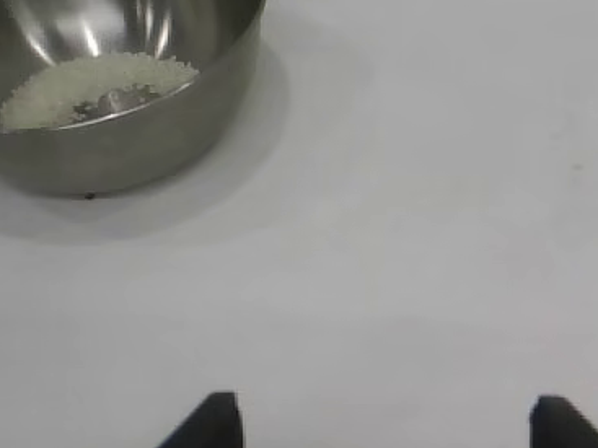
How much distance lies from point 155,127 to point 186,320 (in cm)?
9.7

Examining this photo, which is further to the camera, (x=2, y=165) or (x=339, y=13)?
(x=339, y=13)

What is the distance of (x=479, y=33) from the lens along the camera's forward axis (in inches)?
21.60

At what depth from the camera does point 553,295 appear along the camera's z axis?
1.318 feet

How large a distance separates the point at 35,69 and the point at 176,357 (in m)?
0.23

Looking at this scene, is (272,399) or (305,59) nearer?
(272,399)

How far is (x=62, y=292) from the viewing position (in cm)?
43.8

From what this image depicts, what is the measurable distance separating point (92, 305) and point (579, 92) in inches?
12.09

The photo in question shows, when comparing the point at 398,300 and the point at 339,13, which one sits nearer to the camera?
the point at 398,300

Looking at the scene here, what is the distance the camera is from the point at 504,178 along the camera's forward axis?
1.505 feet

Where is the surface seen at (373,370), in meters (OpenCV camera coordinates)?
(0.035, 0.068, 0.386)

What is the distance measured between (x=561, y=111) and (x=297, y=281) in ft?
0.64

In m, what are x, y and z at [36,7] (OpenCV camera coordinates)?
(-0.161, -0.134, 0.544)

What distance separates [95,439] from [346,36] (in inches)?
12.15

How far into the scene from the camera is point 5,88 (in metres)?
0.53

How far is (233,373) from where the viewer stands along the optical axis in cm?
39.3

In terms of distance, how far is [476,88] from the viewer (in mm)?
511

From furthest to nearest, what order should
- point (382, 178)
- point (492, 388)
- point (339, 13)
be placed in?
point (339, 13) → point (382, 178) → point (492, 388)

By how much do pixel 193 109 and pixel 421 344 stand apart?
0.546 ft

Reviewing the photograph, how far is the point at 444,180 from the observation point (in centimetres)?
46.3

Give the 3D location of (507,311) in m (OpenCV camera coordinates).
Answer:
(0.101, 0.043, 0.399)

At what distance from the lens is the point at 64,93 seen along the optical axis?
535 mm

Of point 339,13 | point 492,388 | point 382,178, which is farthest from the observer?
point 339,13
